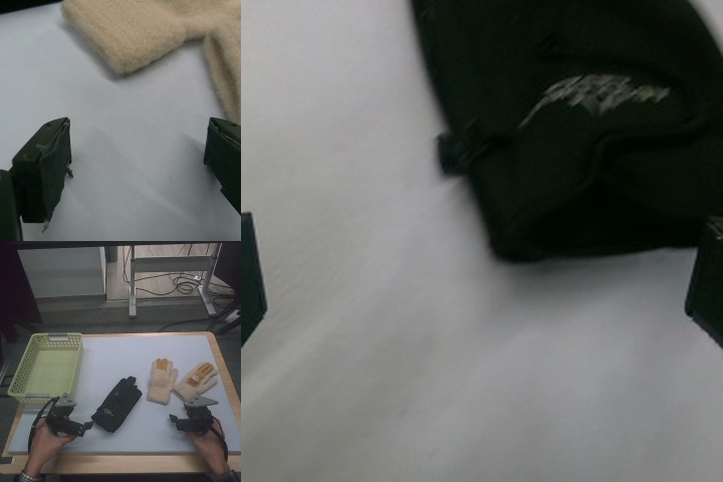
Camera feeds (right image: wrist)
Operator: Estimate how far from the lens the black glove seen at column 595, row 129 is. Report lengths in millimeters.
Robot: 127 mm
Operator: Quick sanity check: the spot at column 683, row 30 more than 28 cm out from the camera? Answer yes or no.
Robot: no
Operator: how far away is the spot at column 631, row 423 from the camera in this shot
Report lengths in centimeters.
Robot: 13.7 cm
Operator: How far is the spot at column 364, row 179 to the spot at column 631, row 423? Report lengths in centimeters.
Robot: 12.0 cm
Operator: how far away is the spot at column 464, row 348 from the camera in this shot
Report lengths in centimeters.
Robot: 13.7 cm
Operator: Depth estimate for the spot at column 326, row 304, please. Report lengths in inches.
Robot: 5.3 in
